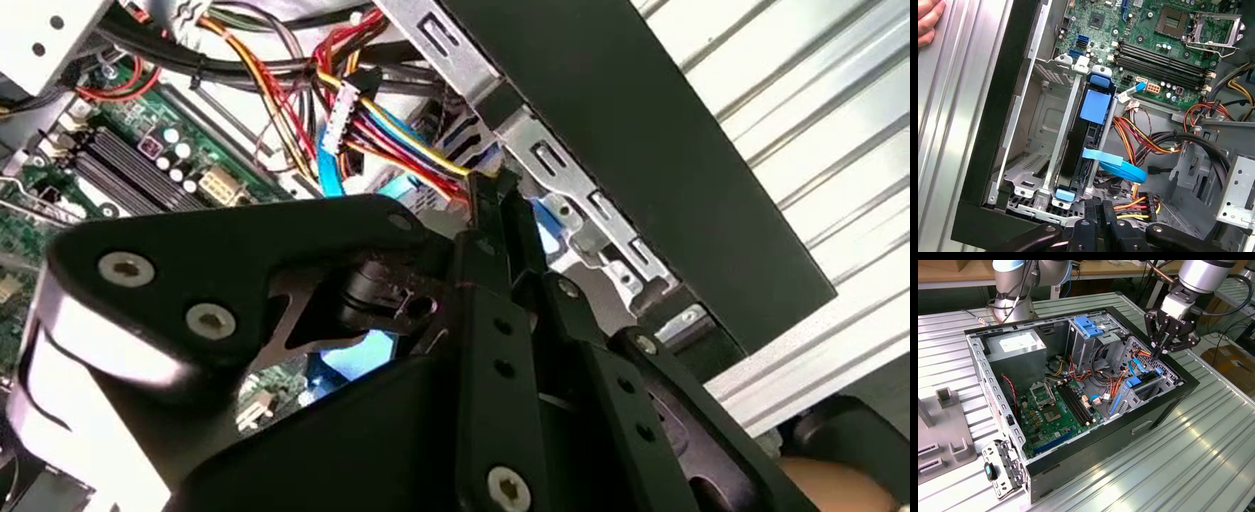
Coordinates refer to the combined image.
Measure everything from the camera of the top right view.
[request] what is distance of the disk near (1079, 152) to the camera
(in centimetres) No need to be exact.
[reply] 19cm.
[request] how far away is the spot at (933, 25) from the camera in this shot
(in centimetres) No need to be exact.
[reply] 31cm.
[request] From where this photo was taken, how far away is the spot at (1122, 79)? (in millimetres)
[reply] 306mm.
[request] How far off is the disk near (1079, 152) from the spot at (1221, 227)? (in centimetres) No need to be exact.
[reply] 16cm.
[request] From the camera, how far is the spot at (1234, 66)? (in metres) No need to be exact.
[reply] 0.32m.
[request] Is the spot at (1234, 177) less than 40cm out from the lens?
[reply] Yes.
